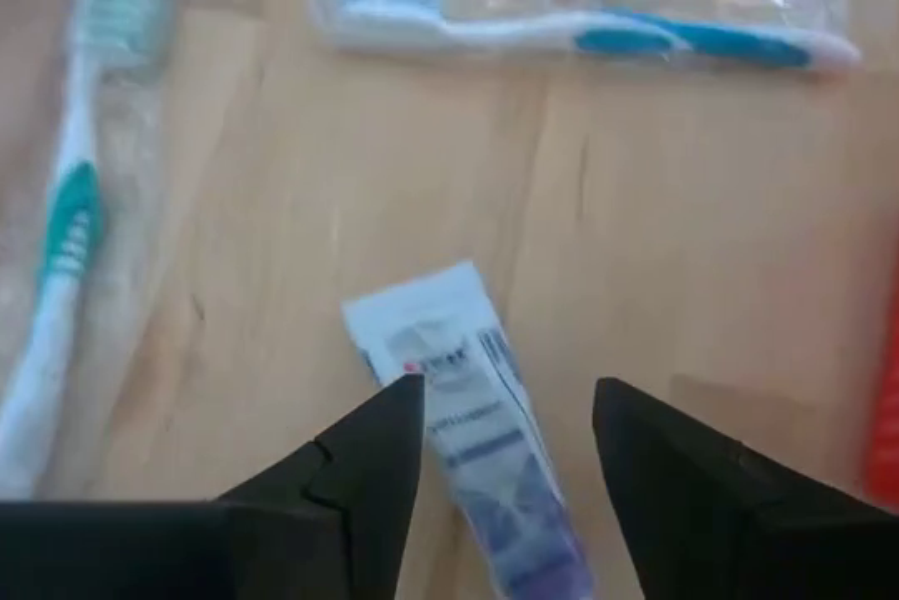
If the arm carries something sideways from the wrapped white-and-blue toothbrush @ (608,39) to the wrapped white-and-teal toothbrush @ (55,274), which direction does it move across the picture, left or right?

Left.

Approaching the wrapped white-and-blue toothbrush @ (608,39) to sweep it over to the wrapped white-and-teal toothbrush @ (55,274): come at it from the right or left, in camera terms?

Right.

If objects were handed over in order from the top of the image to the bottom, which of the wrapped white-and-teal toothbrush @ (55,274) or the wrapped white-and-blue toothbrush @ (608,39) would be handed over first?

The wrapped white-and-blue toothbrush.

